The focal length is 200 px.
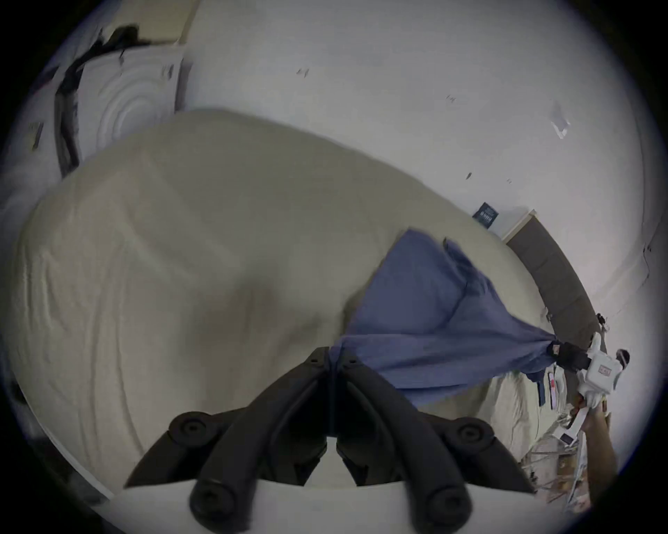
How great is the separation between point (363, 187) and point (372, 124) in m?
0.517

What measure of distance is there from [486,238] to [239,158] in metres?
1.103

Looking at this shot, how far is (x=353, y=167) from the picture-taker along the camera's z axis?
1.944 feet

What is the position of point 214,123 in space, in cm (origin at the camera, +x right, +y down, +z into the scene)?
(-41.0, -49.6, 47.4)

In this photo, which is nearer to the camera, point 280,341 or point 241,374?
point 241,374

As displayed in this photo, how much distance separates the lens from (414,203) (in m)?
0.596

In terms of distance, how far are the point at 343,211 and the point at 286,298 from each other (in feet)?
0.747

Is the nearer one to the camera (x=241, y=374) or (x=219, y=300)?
(x=241, y=374)

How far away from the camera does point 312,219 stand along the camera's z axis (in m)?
0.325

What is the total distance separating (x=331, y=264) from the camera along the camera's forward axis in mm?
280

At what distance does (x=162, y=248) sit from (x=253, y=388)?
0.649ft

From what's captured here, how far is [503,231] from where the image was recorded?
1.076 meters

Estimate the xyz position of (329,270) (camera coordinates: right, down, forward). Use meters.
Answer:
(-0.006, 0.004, 0.271)

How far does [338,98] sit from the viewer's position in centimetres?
66.4

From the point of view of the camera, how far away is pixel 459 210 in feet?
2.935

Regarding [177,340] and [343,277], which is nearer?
[177,340]

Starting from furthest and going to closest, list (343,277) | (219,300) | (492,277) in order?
(492,277) → (343,277) → (219,300)

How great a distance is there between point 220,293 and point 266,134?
1.949 feet

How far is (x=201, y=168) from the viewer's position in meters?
0.300

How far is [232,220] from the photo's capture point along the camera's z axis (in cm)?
25.6

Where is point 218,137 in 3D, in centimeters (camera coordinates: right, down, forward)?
(-32.3, -36.6, 40.9)

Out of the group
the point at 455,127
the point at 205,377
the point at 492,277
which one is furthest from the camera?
the point at 455,127

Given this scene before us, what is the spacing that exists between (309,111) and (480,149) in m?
0.891
